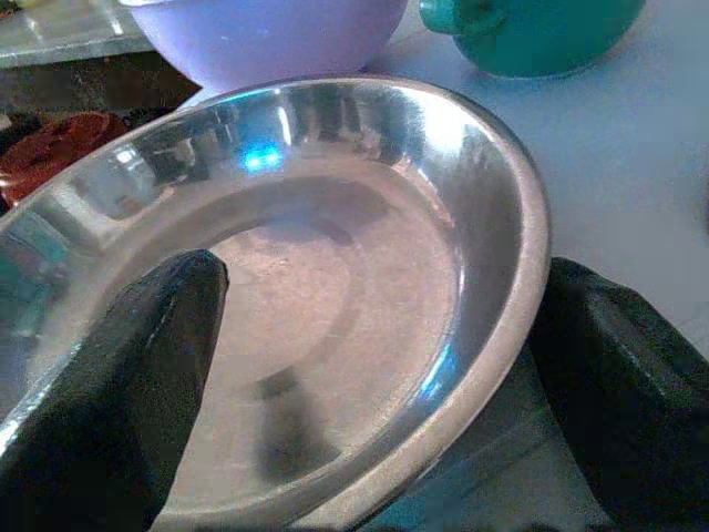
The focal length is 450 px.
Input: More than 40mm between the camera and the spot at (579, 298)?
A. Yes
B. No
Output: A
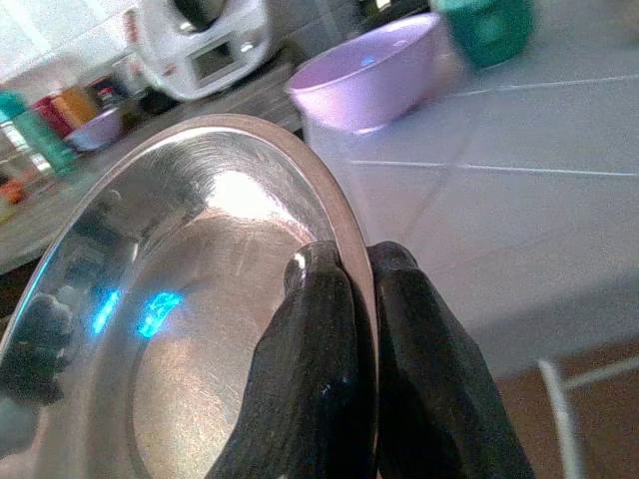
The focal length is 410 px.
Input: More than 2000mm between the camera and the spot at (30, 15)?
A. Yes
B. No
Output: B
